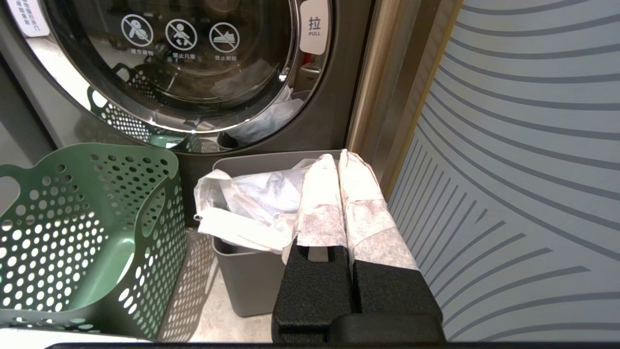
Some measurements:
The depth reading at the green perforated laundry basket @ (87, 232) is 0.774 m.
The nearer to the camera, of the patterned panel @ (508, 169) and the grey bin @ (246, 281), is the patterned panel.
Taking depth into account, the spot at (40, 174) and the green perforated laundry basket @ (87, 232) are 0.197 m apart.
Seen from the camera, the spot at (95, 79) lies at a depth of 0.585 m.
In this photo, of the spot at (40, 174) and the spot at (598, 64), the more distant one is the spot at (40, 174).
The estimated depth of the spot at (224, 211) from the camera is 0.589 m.
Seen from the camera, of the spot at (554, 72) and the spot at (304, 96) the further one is the spot at (304, 96).
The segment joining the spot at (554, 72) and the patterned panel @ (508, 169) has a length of 0.062 m.
